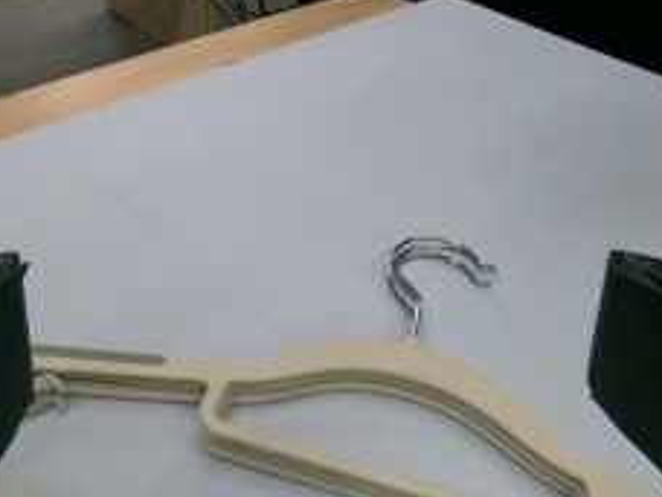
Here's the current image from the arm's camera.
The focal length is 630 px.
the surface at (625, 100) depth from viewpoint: 516 mm
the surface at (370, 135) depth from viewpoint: 448 mm
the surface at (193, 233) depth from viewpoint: 353 mm
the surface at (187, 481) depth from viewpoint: 244 mm
